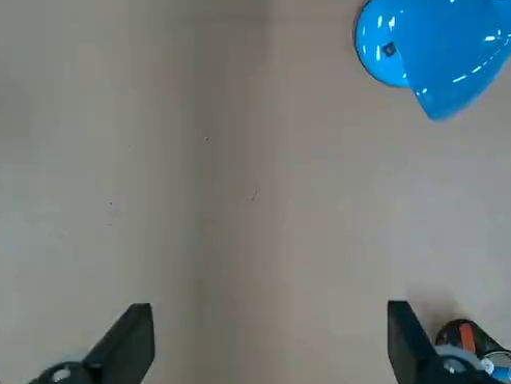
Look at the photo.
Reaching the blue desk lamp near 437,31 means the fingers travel 0.097 m right, 0.125 m up and 0.109 m forward.
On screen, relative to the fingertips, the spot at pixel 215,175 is higher.
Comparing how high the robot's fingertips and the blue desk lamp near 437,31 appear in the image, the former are lower.
